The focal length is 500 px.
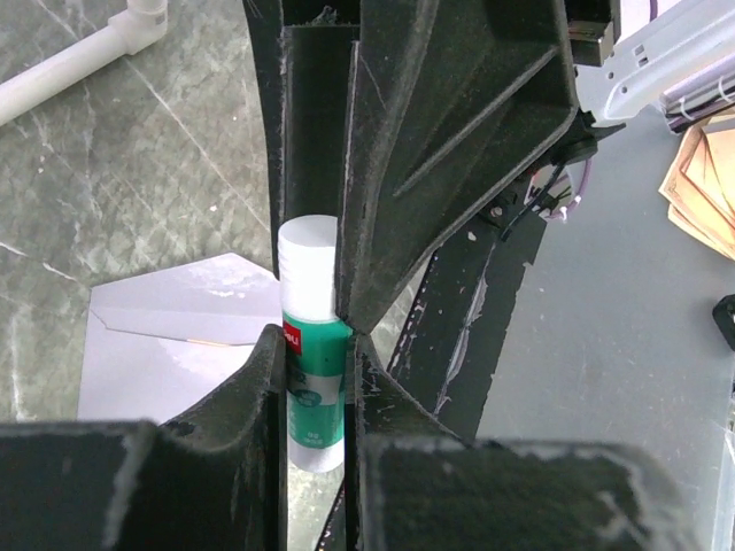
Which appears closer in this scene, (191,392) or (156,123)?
(191,392)

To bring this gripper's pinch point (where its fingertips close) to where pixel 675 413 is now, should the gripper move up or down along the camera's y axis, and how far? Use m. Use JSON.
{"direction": "down", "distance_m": 0.164}

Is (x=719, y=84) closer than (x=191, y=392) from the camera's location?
No

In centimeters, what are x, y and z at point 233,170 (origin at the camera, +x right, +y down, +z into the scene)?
(-13.1, -10.2, 47.8)

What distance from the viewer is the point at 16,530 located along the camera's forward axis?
1.13 inches

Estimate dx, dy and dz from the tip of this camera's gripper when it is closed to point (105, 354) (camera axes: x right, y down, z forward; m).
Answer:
(-0.203, 0.046, 0.247)

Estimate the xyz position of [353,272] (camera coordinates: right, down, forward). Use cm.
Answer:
(-0.3, -0.1, 11.4)

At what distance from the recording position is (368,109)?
0.099 metres

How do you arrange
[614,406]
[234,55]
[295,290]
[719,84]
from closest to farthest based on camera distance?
[295,290], [234,55], [614,406], [719,84]

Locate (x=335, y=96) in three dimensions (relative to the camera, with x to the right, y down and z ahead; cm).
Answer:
(-0.8, -4.3, 11.8)

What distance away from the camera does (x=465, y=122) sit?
0.112m

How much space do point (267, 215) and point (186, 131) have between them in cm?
10.9

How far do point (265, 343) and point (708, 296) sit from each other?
0.811 metres

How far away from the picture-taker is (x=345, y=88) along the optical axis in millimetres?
118

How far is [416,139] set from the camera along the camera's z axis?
4.29 inches

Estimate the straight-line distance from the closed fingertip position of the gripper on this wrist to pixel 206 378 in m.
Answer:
0.313

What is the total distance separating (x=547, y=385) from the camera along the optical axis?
1.907 ft

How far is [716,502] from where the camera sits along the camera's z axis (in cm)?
66.0

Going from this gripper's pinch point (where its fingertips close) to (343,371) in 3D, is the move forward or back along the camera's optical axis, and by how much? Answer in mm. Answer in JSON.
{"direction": "back", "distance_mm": 44}

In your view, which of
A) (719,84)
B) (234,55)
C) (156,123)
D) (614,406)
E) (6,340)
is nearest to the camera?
(6,340)

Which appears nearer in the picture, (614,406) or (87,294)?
(87,294)

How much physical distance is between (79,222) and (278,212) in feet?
1.183

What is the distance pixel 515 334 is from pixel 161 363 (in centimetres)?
38.1

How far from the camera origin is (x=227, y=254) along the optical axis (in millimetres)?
430

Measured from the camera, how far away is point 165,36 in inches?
18.77

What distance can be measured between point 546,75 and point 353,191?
0.055 metres

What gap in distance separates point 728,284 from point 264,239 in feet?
2.327
